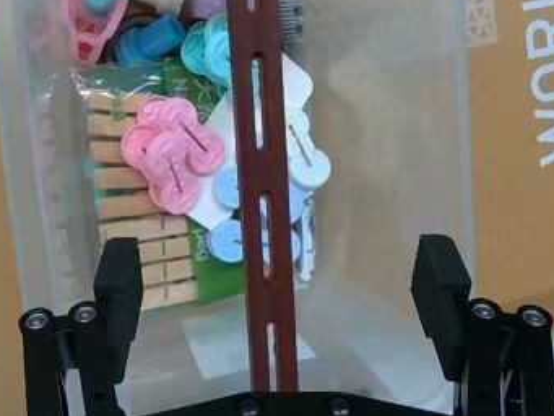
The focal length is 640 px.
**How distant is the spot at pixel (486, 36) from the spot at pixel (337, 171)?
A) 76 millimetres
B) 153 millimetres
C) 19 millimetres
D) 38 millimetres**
B

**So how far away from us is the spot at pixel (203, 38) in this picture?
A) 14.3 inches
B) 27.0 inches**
A

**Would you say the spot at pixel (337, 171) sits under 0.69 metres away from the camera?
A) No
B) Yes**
B

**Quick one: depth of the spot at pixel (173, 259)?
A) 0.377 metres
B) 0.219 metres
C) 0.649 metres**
A

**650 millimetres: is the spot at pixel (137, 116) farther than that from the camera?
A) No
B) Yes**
A

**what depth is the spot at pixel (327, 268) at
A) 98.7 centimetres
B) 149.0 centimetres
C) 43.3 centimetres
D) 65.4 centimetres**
C

